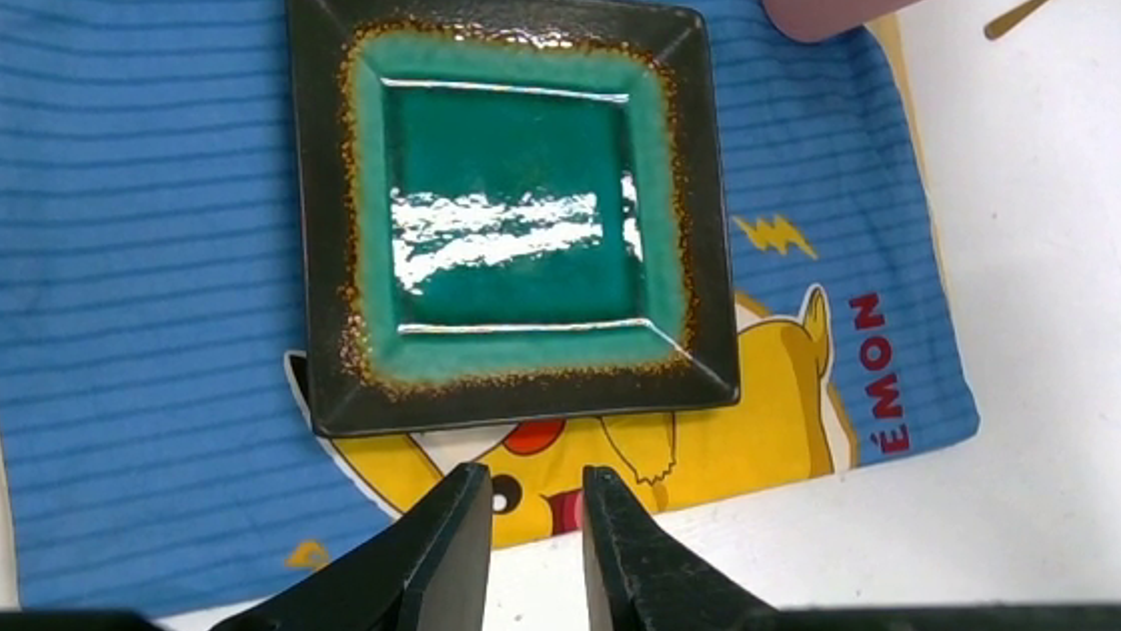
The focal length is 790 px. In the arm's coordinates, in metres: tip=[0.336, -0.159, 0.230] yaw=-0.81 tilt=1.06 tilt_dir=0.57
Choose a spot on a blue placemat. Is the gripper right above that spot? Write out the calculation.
Blue placemat: pixel (127, 137)
Spot straight below the gripper: (398, 496)
Offset right in the image ≈ -0.116 m
Offset up in the image ≈ 0.148 m
Image right, in the arm's axes = (cos(yaw), sin(yaw)) = (cos(-0.81), sin(-0.81)) = (0.689, -0.724)
Image up, in the arm's axes = (-sin(yaw), cos(yaw)) = (0.724, 0.689)
Move = offset right × image right + offset up × image up = -0.116 × (0.689, -0.724) + 0.148 × (0.724, 0.689) = (0.027, 0.186) m
Target = tip + move = (0.336, -0.159) + (0.027, 0.186) = (0.363, 0.027) m
Distance to move = √(0.027² + 0.186²) = 0.188 m
Lined up (within 0.02 m)? 0.188 ≥ 0.02, so no
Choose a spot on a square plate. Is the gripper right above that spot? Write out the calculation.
Square plate: pixel (509, 161)
Spot straight below the gripper: (398, 496)
Offset right in the image ≈ 0.047 m
Offset up in the image ≈ 0.158 m
Image right, in the arm's axes = (cos(yaw), sin(yaw)) = (cos(-0.81), sin(-0.81)) = (0.689, -0.724)
Image up, in the arm's axes = (-sin(yaw), cos(yaw)) = (0.724, 0.689)
Move = offset right × image right + offset up × image up = 0.047 × (0.689, -0.724) + 0.158 × (0.724, 0.689) = (0.147, 0.075) m
Target = tip + move = (0.336, -0.159) + (0.147, 0.075) = (0.483, -0.084) m
Distance to move = √(0.147² + 0.075²) = 0.165 m
Lined up (within 0.02 m)? 0.165 ≥ 0.02, so no
